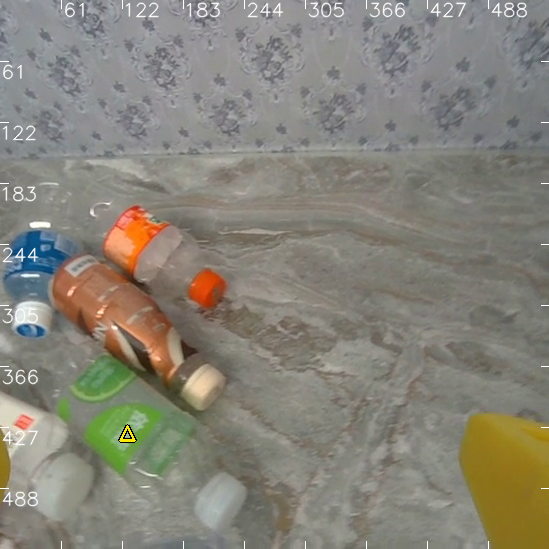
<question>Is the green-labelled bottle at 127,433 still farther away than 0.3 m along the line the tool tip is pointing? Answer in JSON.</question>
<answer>{"estimate": false}</answer>
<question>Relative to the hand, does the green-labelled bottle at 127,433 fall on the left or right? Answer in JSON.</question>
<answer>{"estimate": "left"}</answer>
